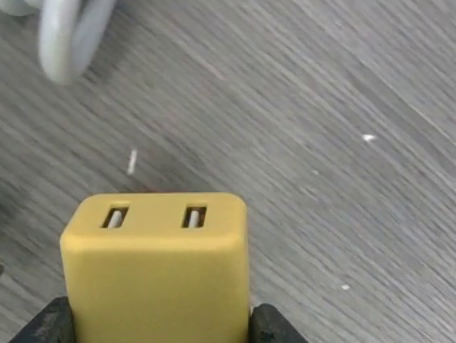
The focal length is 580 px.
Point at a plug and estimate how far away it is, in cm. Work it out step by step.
Pixel: (154, 246)
Opposite edges: (68, 296), (248, 296)
Apparent span = 248 - 68 = 180 px
Actual span ≈ 3.9 cm
Distance = focal length × actual span / apparent span = 580 × 3.9 / 180 = 12.6 cm
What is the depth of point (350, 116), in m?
0.166
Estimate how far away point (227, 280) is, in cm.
11.9
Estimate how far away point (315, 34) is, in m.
0.161
